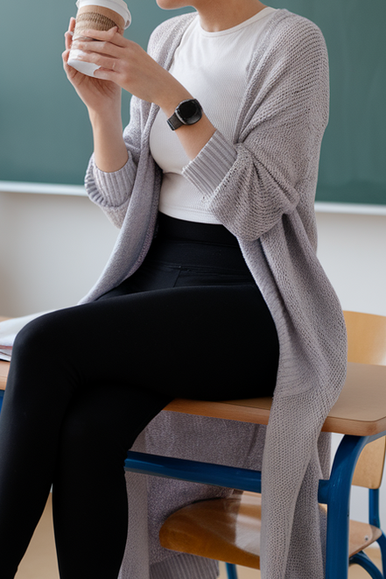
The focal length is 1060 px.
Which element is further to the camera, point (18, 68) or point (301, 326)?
point (18, 68)

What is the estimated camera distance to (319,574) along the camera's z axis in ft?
5.24

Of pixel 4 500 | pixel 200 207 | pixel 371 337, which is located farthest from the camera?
pixel 371 337

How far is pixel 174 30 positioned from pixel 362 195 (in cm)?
113

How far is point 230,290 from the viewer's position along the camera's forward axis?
62.1 inches

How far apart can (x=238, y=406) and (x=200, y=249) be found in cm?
31

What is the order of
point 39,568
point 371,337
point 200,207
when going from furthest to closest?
point 39,568
point 371,337
point 200,207

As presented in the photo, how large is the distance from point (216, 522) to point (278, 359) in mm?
427

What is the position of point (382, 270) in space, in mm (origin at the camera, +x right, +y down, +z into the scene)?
(534, -55, 3011)

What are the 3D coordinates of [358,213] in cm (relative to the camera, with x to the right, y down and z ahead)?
(46, -21, 297)

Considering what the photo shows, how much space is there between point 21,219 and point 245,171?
6.78 feet

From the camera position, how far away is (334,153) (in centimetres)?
291

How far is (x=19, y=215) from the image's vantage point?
3492 mm

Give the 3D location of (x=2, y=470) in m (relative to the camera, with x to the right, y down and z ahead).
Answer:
(-0.25, 0.24, 1.40)

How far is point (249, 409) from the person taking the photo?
1.49m

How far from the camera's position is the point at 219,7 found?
5.79ft

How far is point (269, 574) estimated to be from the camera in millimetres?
1517

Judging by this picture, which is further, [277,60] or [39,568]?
[39,568]

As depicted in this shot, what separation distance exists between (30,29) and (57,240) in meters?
0.68

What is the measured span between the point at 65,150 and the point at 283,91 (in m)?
1.70

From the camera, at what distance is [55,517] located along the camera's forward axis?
1433 mm

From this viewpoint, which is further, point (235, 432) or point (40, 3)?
point (40, 3)

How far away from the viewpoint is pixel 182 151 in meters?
1.71
